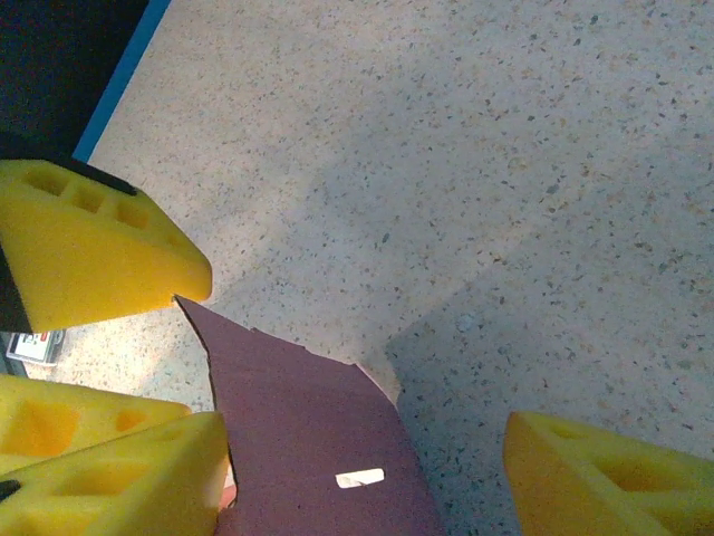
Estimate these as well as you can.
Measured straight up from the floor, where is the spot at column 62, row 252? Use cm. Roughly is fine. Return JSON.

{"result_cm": 14}

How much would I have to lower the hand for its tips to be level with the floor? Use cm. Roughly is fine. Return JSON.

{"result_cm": 11}

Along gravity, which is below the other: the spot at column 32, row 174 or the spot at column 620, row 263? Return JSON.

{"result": "spot at column 620, row 263"}

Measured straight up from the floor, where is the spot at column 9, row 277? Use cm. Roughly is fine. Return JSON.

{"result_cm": 15}

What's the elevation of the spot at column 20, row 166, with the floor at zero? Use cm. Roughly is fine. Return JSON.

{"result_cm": 16}

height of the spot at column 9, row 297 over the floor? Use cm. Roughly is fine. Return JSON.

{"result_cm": 15}

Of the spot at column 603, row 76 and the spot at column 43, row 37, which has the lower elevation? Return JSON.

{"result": "spot at column 603, row 76"}

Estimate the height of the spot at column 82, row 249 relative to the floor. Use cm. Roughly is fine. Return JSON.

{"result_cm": 14}

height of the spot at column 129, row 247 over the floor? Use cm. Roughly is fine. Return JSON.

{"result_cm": 13}

